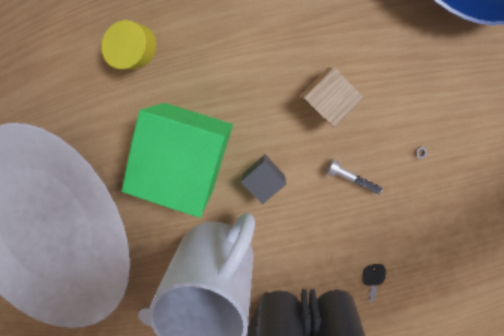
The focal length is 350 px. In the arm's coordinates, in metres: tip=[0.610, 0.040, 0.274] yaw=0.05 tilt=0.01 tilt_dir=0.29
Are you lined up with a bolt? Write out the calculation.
Bolt: pixel (350, 176)
Where the gripper would land: (283, 159)
Offset right in the picture ≈ 0.056 m
Offset up in the picture ≈ -0.012 m
Picture right, in the arm's axes = (cos(yaw), sin(yaw)) = (cos(0.05), sin(0.05)) = (0.999, 0.050)
Picture up, in the arm's axes = (-sin(yaw), cos(yaw)) = (-0.050, 0.999)
Move = offset right · picture right + offset up · picture up = 0.056 · (0.999, 0.050) + (-0.012) · (-0.050, 0.999) = (0.057, -0.009) m
New position = tip + move = (0.610, 0.040) + (0.057, -0.009) = (0.667, 0.031) m
Length of the move = √(0.057² + (-0.009)²) = 0.058 m
Lined up (within 0.02 m)? 0.058 ≥ 0.02, so no
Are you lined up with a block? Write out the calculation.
Block: pixel (263, 179)
Where the gripper would land: (283, 159)
Offset right in the picture ≈ -0.016 m
Offset up in the picture ≈ -0.009 m
Picture right, in the arm's axes = (cos(yaw), sin(yaw)) = (cos(0.05), sin(0.05)) = (0.999, 0.050)
Picture up, in the arm's axes = (-sin(yaw), cos(yaw)) = (-0.050, 0.999)
Move = offset right · picture right + offset up · picture up = -0.016 · (0.999, 0.050) + (-0.009) · (-0.050, 0.999) = (-0.016, -0.010) m
New position = tip + move = (0.610, 0.040) + (-0.016, -0.010) = (0.594, 0.030) m
Length of the move = √((-0.016)² + (-0.010)²) = 0.019 m
Lined up (within 0.02 m)? 0.019 < 0.02, so yes
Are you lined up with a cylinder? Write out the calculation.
Cylinder: pixel (128, 45)
Where the gripper would land: (283, 159)
Offset right in the picture ≈ -0.120 m
Offset up in the picture ≈ 0.100 m
Picture right, in the arm's axes = (cos(yaw), sin(yaw)) = (cos(0.05), sin(0.05)) = (0.999, 0.050)
Picture up, in the arm's axes = (-sin(yaw), cos(yaw)) = (-0.050, 0.999)
Move = offset right · picture right + offset up · picture up = -0.120 · (0.999, 0.050) + 0.100 · (-0.050, 0.999) = (-0.125, 0.094) m
New position = tip + move = (0.610, 0.040) + (-0.125, 0.094) = (0.485, 0.134) m
Length of the move = √((-0.125)² + 0.094²) = 0.156 m
Lined up (within 0.02 m)? 0.156 ≥ 0.02, so no
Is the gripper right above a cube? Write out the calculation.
Cube: pixel (332, 96)
Where the gripper would land: (283, 159)
Offset right in the picture ≈ 0.035 m
Offset up in the picture ≈ 0.056 m
Picture right, in the arm's axes = (cos(yaw), sin(yaw)) = (cos(0.05), sin(0.05)) = (0.999, 0.050)
Picture up, in the arm's axes = (-sin(yaw), cos(yaw)) = (-0.050, 0.999)
Move = offset right · picture right + offset up · picture up = 0.035 · (0.999, 0.050) + 0.056 · (-0.050, 0.999) = (0.032, 0.058) m
New position = tip + move = (0.610, 0.040) + (0.032, 0.058) = (0.642, 0.098) m
Length of the move = √(0.032² + 0.058²) = 0.066 m
Lined up (within 0.02 m)? 0.066 ≥ 0.02, so no
